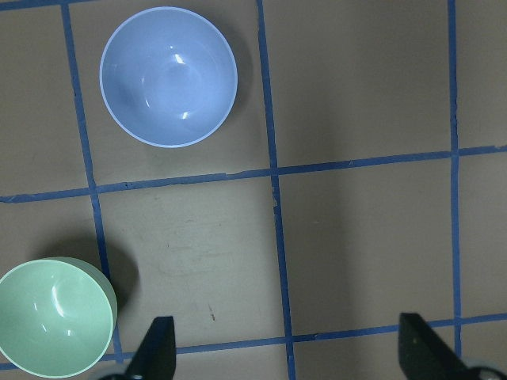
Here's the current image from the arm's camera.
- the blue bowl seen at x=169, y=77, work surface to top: 62 millimeters
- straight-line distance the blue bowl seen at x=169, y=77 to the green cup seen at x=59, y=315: 352 millimeters
